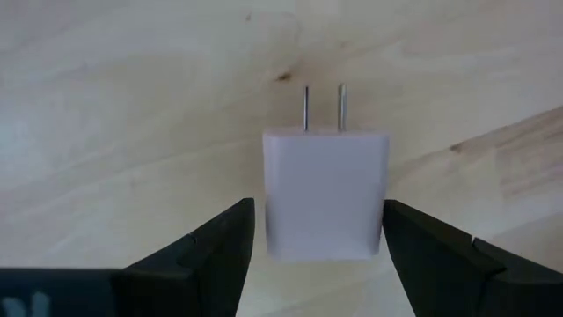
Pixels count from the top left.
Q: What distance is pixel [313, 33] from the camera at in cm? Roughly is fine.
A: 10 centimetres
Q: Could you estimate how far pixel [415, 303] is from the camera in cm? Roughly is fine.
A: 8 centimetres
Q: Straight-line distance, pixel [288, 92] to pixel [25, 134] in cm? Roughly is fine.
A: 10 centimetres
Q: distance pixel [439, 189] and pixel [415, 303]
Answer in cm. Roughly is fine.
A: 5 centimetres
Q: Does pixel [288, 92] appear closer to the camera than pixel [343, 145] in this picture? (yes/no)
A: No
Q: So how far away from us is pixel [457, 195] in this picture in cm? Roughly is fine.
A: 12 centimetres
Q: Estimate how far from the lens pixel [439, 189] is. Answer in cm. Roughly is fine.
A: 12 centimetres
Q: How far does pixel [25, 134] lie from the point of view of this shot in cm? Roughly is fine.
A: 11 centimetres
